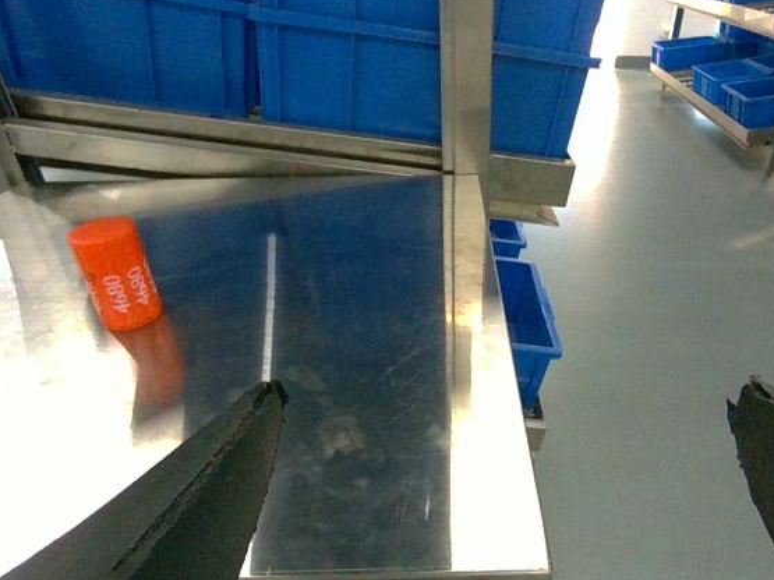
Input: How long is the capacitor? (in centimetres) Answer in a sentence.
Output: I'd say 9.4 centimeters.
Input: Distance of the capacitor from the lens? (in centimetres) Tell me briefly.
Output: Around 43.9 centimeters.
